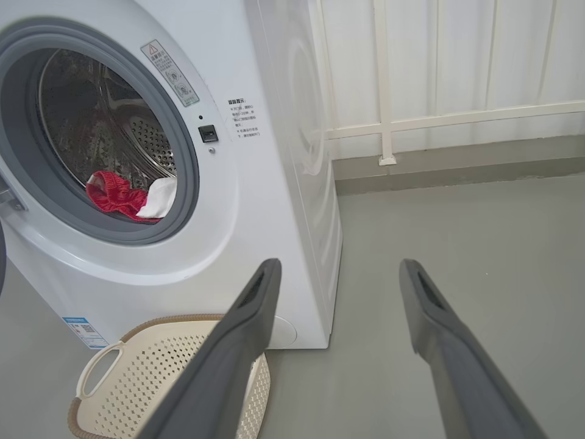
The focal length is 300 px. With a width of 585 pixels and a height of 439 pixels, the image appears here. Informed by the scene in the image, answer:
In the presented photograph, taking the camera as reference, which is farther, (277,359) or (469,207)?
(469,207)

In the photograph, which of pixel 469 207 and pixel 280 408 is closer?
pixel 280 408

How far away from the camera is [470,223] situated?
2.754 ft

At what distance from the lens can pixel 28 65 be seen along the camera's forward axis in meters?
0.451

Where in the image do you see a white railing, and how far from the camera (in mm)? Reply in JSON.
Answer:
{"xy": [489, 110], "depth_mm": 1000}

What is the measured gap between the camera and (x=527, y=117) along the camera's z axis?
3.247ft

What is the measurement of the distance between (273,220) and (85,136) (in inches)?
18.33

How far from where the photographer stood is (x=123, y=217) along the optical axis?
58.5 centimetres

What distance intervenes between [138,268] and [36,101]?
0.317m

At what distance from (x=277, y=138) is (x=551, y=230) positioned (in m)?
0.806

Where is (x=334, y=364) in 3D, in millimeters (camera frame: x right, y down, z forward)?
(81, 283, 578)

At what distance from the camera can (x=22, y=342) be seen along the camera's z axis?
0.859 m

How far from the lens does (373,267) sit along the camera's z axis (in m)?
0.782

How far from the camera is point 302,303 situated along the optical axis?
0.529 meters

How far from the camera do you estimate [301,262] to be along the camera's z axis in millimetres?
482

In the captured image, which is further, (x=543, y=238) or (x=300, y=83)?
(x=543, y=238)

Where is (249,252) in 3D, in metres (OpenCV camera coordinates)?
(-0.068, 0.053, 0.489)

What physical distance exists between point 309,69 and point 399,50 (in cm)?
59.5
